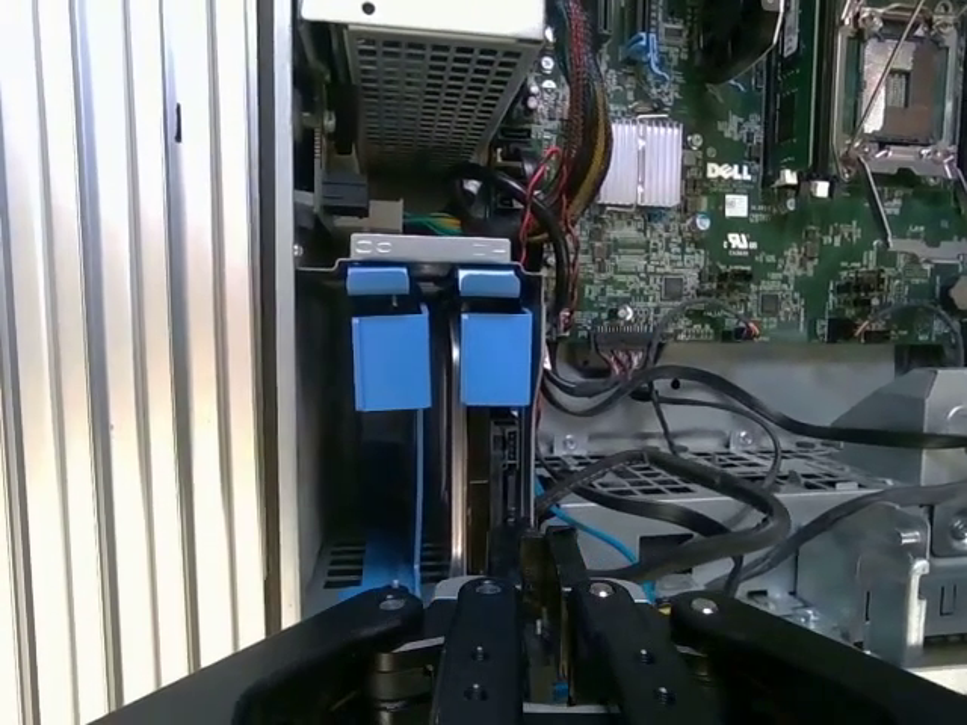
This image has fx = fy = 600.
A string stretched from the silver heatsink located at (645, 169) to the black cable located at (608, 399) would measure 12 cm.
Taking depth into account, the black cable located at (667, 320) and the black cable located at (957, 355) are 19 cm apart.
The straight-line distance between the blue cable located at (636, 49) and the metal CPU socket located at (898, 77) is 16 cm.
